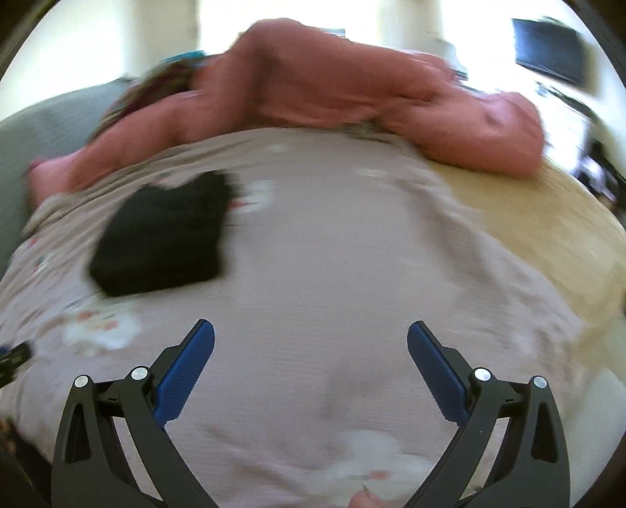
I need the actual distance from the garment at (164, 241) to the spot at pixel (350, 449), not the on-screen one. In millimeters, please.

255 mm.

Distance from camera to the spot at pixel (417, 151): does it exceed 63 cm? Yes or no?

No.

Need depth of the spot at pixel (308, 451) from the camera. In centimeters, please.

11.2 cm.

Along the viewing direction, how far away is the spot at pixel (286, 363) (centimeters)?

16.0 cm.

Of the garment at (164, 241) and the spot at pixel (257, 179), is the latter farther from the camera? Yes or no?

Yes.

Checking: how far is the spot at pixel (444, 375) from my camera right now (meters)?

0.070 m.

